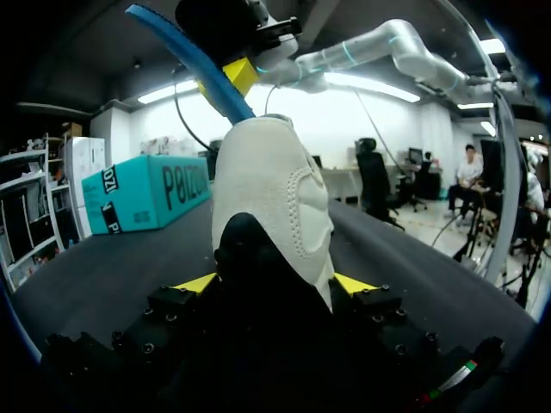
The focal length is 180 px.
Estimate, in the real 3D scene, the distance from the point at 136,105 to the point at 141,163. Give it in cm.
Roughly 397.8 cm.

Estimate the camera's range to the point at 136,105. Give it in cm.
About 243.5 cm from the camera.

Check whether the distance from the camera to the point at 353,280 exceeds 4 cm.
Yes

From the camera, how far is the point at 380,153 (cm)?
It's 157.0 cm away.

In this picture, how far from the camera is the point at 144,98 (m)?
It's 2.163 m away.

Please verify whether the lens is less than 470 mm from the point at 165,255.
Yes

